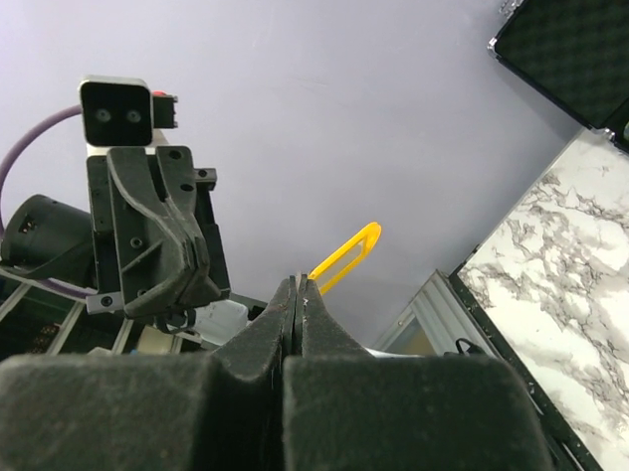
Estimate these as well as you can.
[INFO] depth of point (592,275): 52 cm
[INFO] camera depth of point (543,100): 64 cm
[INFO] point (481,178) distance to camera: 70 cm
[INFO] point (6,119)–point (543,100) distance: 83 cm
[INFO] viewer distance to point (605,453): 43 cm
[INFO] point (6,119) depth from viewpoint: 56 cm
